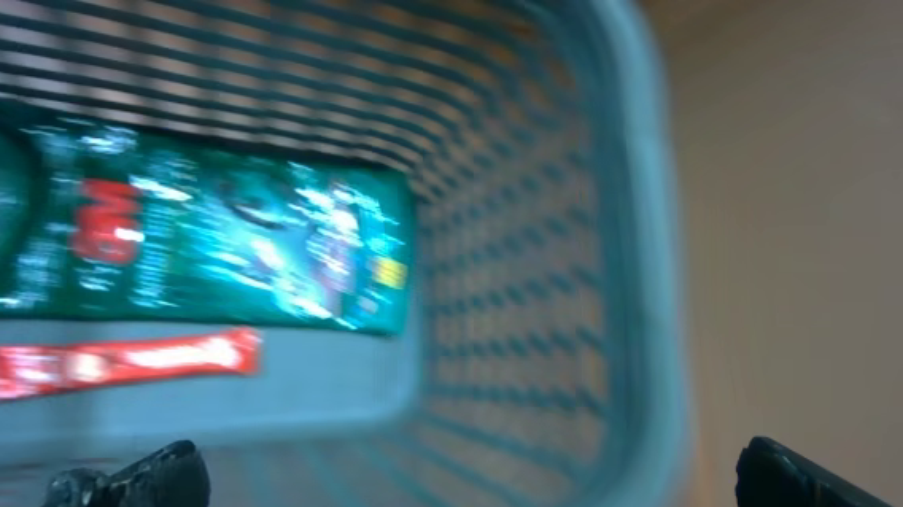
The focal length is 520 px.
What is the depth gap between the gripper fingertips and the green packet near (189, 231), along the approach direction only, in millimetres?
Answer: 281 mm.
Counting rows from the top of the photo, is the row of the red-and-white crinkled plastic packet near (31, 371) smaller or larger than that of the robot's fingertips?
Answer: Smaller.
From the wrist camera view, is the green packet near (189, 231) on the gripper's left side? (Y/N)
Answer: Y.
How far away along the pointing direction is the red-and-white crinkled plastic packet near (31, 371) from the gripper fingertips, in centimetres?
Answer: 19.9 cm.
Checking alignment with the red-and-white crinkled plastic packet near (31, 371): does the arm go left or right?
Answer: Left.
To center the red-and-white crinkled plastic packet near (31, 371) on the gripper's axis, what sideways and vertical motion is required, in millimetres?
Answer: 286 mm to the left; 121 mm down.
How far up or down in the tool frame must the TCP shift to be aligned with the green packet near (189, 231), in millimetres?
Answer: 55 mm down.
